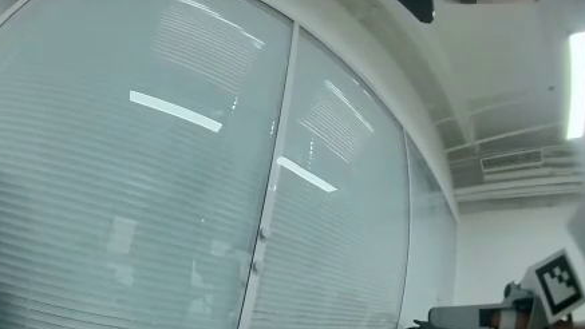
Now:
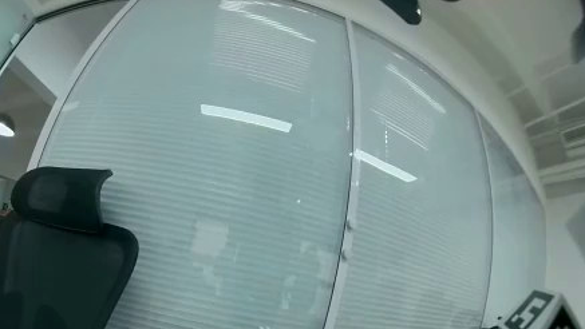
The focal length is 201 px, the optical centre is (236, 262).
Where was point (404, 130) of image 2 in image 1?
[331, 138]
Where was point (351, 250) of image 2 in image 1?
[264, 259]
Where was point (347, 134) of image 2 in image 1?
[270, 139]
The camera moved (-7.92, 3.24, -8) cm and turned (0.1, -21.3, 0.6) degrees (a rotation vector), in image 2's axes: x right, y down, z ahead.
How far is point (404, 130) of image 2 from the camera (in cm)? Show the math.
Match in image 1: (331, 138)
Lens distortion: too large to triangulate
Depth: about 60.6 cm
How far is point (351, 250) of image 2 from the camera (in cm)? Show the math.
Match in image 1: (264, 259)
Lens distortion: too large to triangulate
Depth: about 58.0 cm
